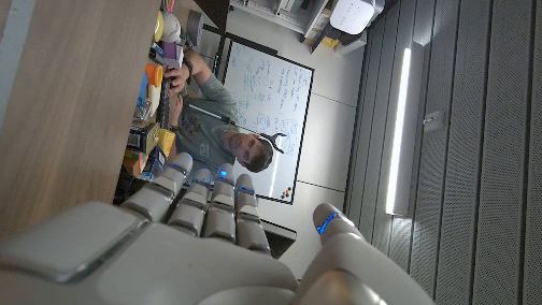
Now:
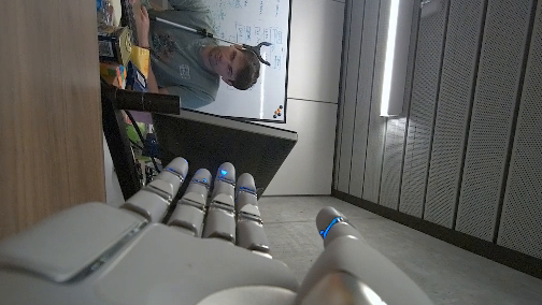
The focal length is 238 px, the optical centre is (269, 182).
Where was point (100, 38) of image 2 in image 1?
[132, 131]
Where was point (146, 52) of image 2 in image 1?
[173, 134]
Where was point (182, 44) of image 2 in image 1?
[207, 127]
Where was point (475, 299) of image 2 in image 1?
out of view
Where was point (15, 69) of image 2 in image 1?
[41, 187]
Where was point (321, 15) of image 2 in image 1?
[334, 115]
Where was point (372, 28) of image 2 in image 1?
[380, 132]
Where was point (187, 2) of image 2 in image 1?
[218, 96]
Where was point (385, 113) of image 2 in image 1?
[391, 211]
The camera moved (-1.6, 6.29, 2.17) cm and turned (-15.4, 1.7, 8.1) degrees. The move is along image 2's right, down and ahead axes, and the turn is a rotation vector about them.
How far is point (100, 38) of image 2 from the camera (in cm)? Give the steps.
Match in image 1: (132, 131)
Lens distortion: small, but non-square pixels can throw off triangulation
Estimated depth ≈ 46.9 cm
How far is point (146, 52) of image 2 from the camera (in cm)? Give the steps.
Match in image 1: (173, 134)
Lens distortion: small, but non-square pixels can throw off triangulation
Estimated depth ≈ 79.1 cm
